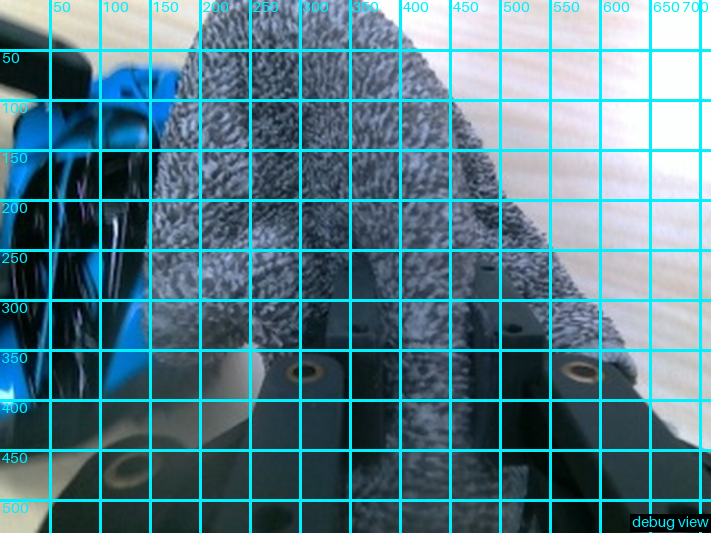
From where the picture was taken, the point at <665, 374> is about 0.133 m away.
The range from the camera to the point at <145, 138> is 0.166 m.
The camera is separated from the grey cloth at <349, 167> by 0.080 m.
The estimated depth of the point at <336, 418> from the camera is 0.056 m.
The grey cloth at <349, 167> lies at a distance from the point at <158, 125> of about 0.117 m.
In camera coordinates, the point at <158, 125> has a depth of 0.170 m.
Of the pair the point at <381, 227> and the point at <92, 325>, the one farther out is the point at <92, 325>.
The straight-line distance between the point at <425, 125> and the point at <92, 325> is 0.105 m.
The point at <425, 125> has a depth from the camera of 0.076 m.
